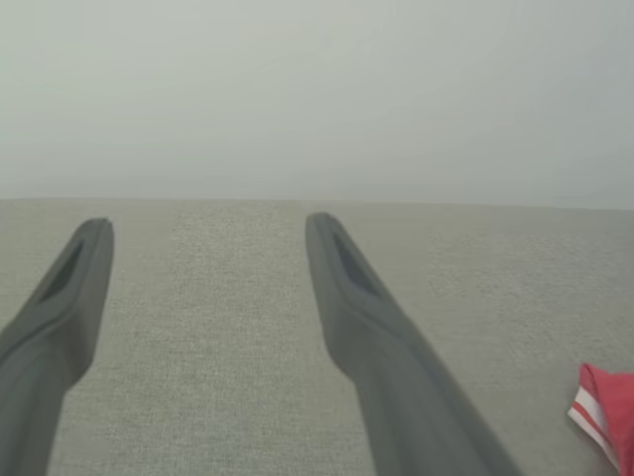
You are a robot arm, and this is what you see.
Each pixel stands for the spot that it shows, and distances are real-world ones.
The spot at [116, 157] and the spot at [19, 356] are 0.598 meters apart.
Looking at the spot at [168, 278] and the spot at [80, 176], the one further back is the spot at [80, 176].
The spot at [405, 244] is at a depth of 0.420 meters.
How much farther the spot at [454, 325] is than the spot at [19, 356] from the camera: 0.269 meters.
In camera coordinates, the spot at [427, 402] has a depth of 0.070 meters.
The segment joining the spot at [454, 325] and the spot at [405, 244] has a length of 0.100 meters.
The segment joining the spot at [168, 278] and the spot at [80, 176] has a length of 0.359 meters.
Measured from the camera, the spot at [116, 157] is 0.608 meters away.
